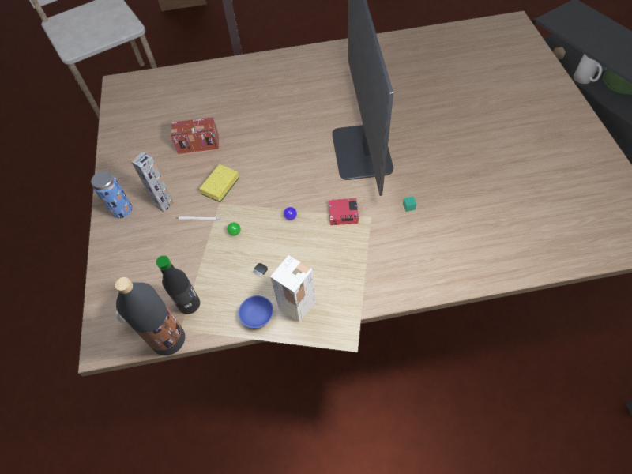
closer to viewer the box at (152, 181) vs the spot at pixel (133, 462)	box at (152, 181)
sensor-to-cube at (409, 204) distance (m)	1.43
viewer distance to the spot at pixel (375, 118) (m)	1.23
